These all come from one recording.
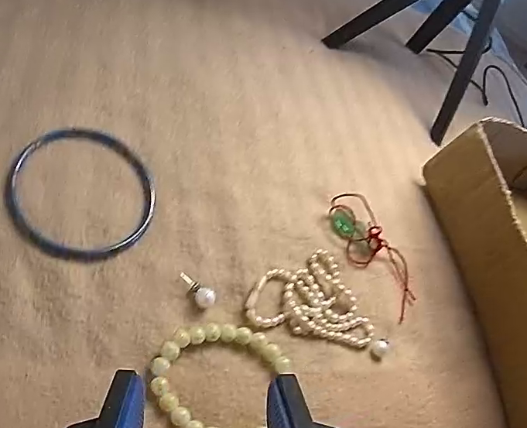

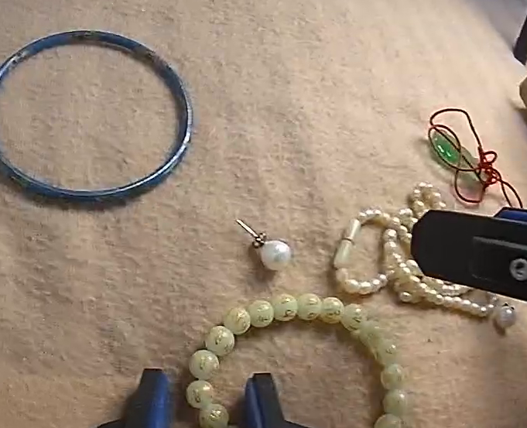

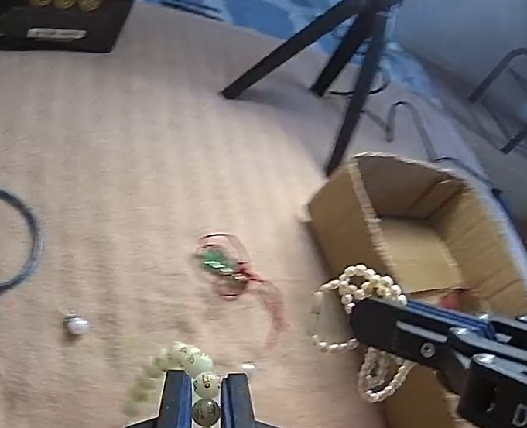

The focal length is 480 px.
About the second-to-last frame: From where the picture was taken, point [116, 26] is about 6.6 inches away.
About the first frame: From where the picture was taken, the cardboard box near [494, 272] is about 10.5 inches away.
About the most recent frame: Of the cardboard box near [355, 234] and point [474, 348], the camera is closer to point [474, 348].
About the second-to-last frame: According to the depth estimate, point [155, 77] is 6.3 inches from the camera.
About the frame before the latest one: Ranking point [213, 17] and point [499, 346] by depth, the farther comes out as point [213, 17].
